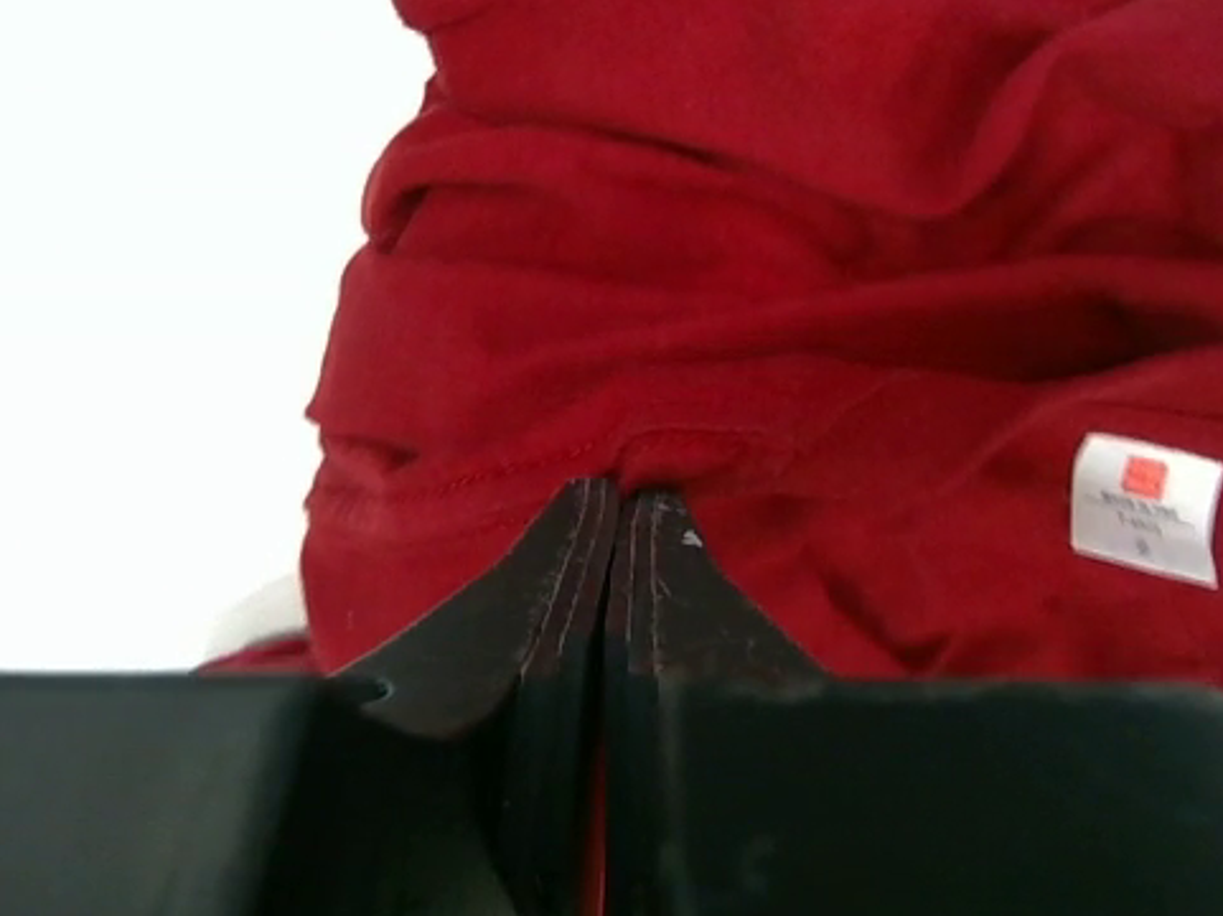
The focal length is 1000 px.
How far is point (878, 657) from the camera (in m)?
0.189
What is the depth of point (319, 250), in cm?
22.6
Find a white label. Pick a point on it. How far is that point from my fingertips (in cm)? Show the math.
Where the fingertips would meet: pixel (619, 505), depth ≈ 14.9 cm
White label: pixel (1142, 497), depth ≈ 18.3 cm
Forward = object depth - fingertip depth = 18.3 - 14.9 = 3.4 cm
Right of the fingertips ≈ 9.5 cm
Down from the fingertips ≈ 0.3 cm
Total distance = sqrt(forward^2 + right^2 + down^2) = sqrt(3.4^2 + 9.5^2 + 0.3^2) = 10.1 cm
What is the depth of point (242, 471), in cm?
24.0
